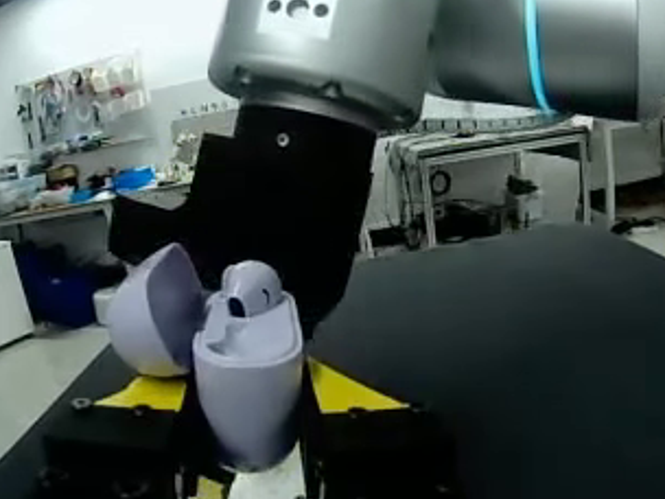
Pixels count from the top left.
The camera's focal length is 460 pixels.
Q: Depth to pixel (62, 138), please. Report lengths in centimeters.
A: approximately 297.7 cm
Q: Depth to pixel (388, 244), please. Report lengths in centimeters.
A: approximately 332.5 cm
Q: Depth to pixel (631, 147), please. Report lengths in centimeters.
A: approximately 310.2 cm
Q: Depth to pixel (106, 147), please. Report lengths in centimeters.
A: approximately 299.9 cm
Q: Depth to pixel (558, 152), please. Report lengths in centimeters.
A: approximately 232.4 cm
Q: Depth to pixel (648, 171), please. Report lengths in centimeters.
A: approximately 315.0 cm
